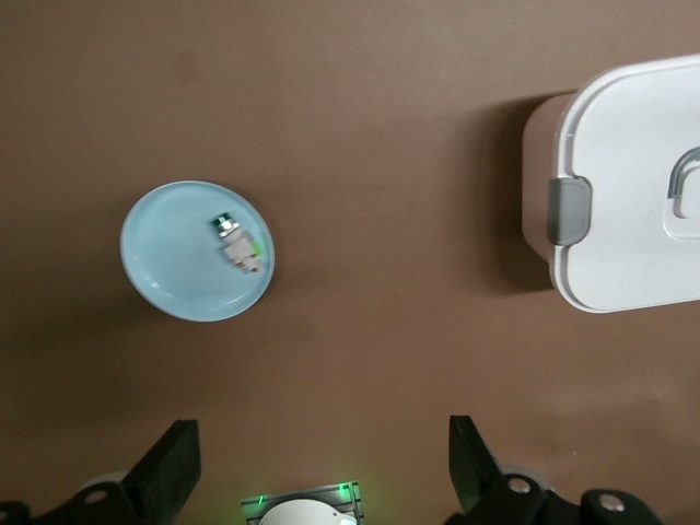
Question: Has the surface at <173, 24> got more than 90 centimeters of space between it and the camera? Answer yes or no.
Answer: no

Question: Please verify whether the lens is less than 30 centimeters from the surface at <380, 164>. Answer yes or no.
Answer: no

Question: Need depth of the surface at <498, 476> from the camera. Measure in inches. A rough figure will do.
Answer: approx. 4 inches

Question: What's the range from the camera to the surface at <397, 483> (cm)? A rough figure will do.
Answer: approx. 71 centimeters

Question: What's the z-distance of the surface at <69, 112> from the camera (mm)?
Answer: approx. 471 millimeters

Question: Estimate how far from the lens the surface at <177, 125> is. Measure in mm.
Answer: approx. 484 millimeters

